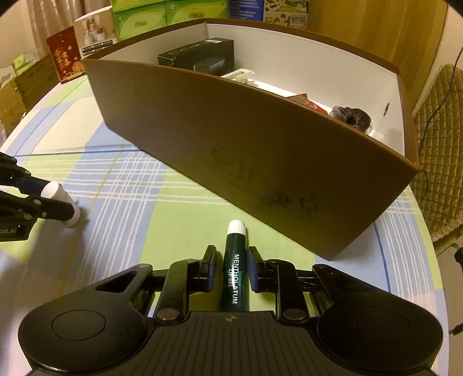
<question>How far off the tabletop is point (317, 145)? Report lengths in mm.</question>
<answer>Around 101 mm</answer>
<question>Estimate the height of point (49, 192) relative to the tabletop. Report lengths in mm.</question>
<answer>Around 47 mm</answer>
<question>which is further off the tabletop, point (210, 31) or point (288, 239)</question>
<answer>Point (210, 31)</answer>
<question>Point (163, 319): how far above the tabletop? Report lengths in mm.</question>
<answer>Around 100 mm</answer>
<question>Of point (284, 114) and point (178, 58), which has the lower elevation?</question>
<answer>Point (178, 58)</answer>
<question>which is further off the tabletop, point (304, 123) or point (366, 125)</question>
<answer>Point (304, 123)</answer>
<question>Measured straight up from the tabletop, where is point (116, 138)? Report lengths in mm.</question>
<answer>Around 0 mm</answer>
